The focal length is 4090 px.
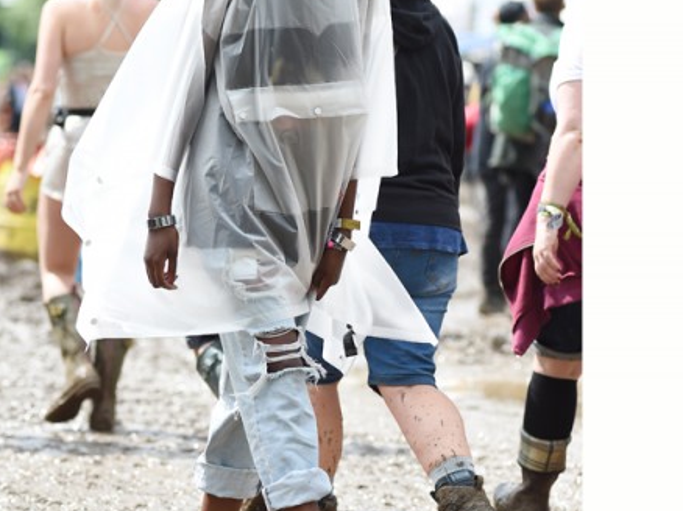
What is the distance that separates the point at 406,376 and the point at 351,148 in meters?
1.38

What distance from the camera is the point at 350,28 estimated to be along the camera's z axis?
30.3ft

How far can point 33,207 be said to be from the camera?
30.0 m

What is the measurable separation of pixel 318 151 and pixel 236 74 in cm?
30

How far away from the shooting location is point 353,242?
954cm

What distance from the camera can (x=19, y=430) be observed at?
15.6 metres

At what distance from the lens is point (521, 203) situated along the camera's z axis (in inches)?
930

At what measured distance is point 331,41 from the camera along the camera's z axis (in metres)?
9.15

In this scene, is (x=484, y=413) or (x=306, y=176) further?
(x=484, y=413)

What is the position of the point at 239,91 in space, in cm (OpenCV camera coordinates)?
(-23, -36, 903)

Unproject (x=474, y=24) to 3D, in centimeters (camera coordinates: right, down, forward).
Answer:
(104, -181, 3205)

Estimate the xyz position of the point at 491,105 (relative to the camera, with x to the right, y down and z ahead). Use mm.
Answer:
(871, -871, 23672)

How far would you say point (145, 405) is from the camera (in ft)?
55.6

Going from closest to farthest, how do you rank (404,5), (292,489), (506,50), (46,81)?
(292,489)
(404,5)
(46,81)
(506,50)

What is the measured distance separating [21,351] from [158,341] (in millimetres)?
1240

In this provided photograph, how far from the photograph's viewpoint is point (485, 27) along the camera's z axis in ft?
104

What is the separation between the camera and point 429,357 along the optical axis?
35.1 ft

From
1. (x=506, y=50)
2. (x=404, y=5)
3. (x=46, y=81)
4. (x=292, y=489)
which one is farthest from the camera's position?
(x=506, y=50)

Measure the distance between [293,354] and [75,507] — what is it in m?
3.64

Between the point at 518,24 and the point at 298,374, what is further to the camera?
the point at 518,24

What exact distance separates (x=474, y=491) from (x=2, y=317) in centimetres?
1338

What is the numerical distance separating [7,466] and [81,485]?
687 millimetres
